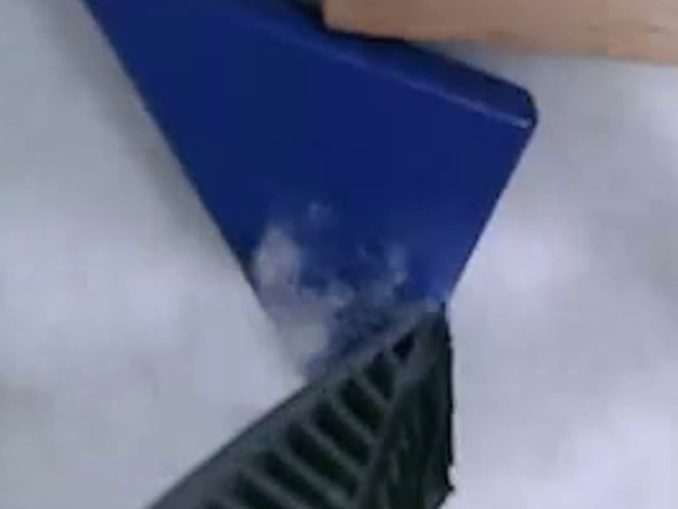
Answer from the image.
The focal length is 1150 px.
> What depth would a depth sensor at the camera report for the smooth dark blue triangle @ (x=308, y=136)? [metres] Answer in a sentence.
The camera depth at the smooth dark blue triangle @ (x=308, y=136) is 0.124 metres.
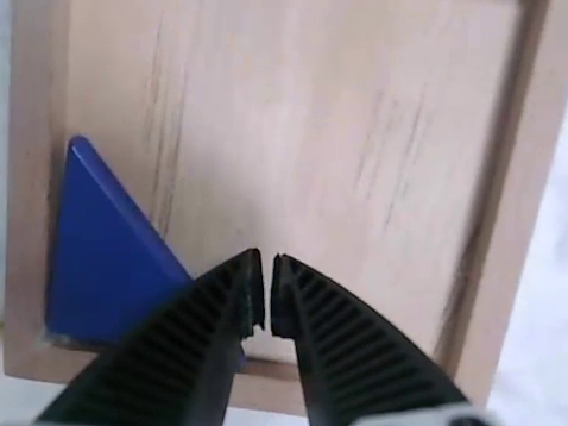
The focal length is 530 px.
> What depth would a depth sensor at the camera report for the point at (x=271, y=237)? [metres] Tell me briefly.
The camera depth at the point at (x=271, y=237) is 0.138 metres.
